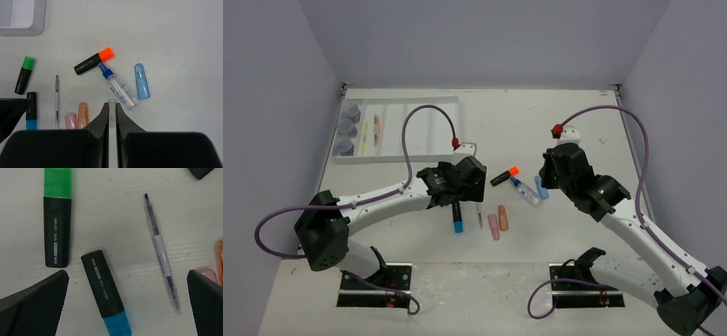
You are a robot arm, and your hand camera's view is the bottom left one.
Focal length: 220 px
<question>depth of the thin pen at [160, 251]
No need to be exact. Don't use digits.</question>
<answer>Twenty-four centimetres</answer>
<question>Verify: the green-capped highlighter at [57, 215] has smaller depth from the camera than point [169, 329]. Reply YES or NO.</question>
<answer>YES</answer>
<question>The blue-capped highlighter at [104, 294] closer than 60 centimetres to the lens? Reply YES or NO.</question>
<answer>YES</answer>
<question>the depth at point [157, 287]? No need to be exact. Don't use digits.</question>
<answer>Twenty-five centimetres</answer>
